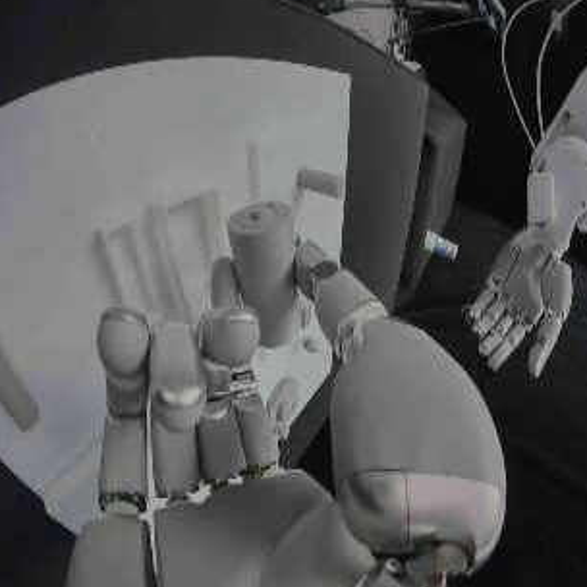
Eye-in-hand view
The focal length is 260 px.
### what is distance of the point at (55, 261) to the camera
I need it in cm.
9.8 cm

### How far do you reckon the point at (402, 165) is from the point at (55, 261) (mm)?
567 mm

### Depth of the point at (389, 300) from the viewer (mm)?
733 mm

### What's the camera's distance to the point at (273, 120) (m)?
0.189 m

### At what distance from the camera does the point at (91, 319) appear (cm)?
12.1 cm

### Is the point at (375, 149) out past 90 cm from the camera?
no

